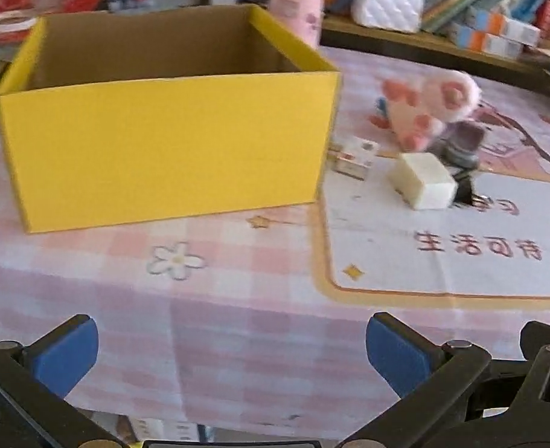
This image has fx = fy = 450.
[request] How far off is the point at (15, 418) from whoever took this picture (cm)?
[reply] 6.6cm
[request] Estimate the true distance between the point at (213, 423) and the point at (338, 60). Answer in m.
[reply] 0.566m
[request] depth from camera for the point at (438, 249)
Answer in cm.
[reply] 36.2cm
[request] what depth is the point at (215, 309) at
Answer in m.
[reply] 0.294m
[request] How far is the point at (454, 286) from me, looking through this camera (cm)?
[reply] 33.0cm
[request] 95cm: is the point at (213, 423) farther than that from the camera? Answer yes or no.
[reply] no
